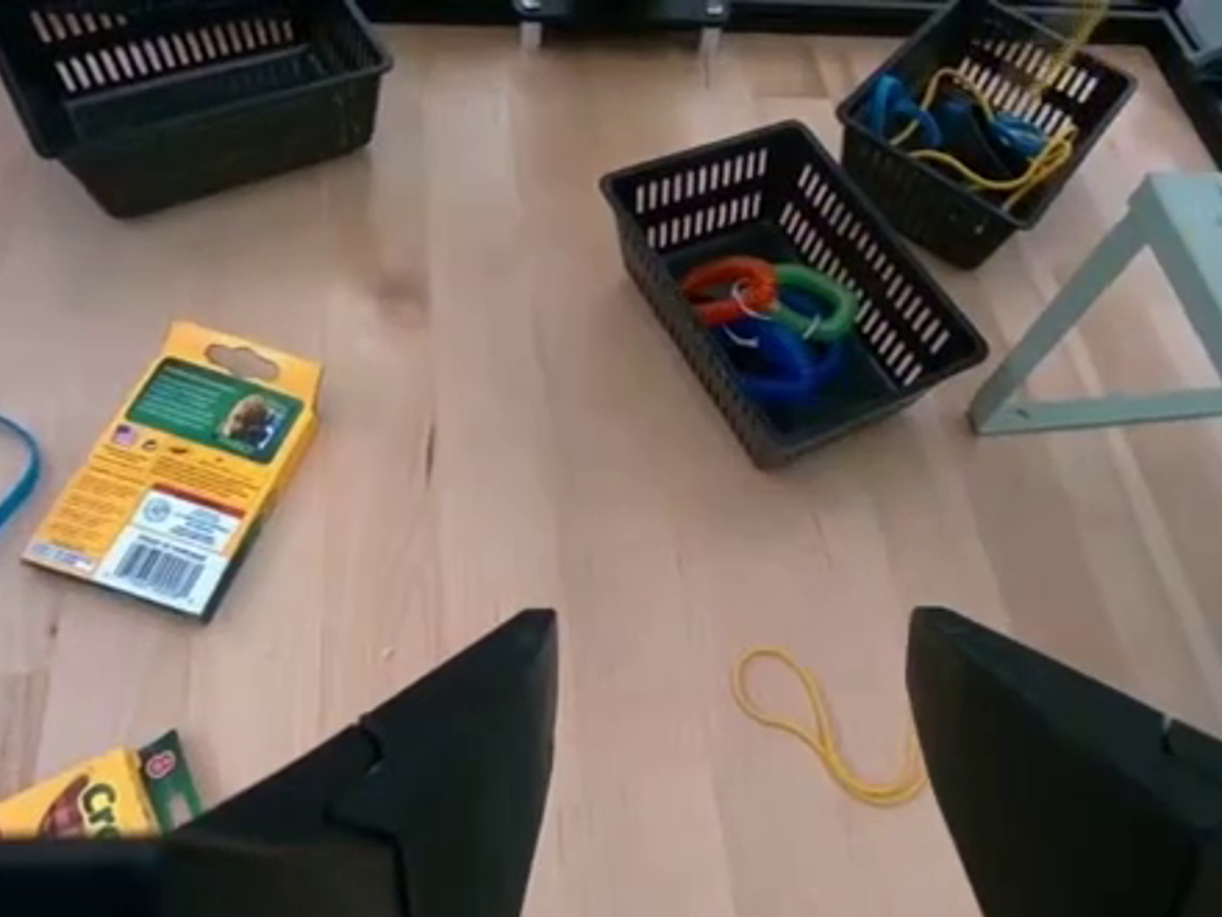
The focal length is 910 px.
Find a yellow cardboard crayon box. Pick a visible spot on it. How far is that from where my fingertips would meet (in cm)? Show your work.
Where the fingertips would meet: pixel (746, 647), depth ≈ 10.9 cm
Yellow cardboard crayon box: pixel (159, 509), depth ≈ 34.5 cm
Ahead = object depth - fingertip depth = 34.5 - 10.9 = 23.6 cm
Right of the fingertips ≈ -20.2 cm
Down from the fingertips ≈ -1.2 cm
Distance = sqrt(ahead^2 + right^2 + down^2) = sqrt(23.6^2 + (-20.2)^2 + (-1.2)^2) = 31.1 cm
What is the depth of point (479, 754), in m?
0.074
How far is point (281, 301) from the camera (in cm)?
41.1
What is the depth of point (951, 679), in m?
0.093
